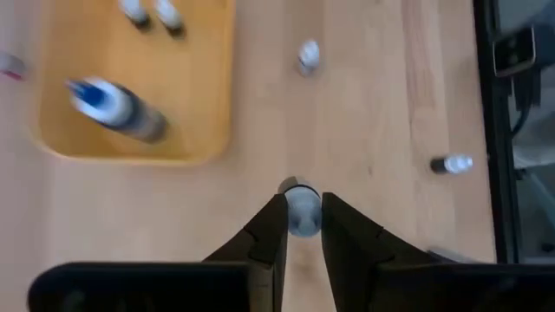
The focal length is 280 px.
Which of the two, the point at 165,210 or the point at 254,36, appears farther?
the point at 254,36

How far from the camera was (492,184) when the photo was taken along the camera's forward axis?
32.2 cm

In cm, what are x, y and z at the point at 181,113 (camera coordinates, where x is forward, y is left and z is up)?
(28.8, 10.1, 4.6)

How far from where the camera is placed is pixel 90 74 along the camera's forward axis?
0.881ft

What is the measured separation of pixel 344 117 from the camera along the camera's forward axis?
0.310m

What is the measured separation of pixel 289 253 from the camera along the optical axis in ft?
0.945

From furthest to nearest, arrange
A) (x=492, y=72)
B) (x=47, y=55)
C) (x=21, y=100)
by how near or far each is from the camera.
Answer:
(x=492, y=72) → (x=21, y=100) → (x=47, y=55)

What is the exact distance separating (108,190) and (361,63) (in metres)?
0.300

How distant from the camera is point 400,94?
321mm

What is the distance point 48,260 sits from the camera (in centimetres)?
26.3

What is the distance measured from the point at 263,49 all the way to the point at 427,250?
28.3 cm

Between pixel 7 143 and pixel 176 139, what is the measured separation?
16.1cm

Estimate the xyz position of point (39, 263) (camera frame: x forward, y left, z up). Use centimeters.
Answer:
(26.2, 22.7, -9.9)

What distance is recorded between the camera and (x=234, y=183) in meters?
0.290

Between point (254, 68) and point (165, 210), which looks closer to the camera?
point (165, 210)

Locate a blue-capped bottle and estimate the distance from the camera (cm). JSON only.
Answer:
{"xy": [114, 103], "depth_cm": 19.1}

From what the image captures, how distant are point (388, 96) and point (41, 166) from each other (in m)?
0.368

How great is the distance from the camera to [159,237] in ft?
0.906
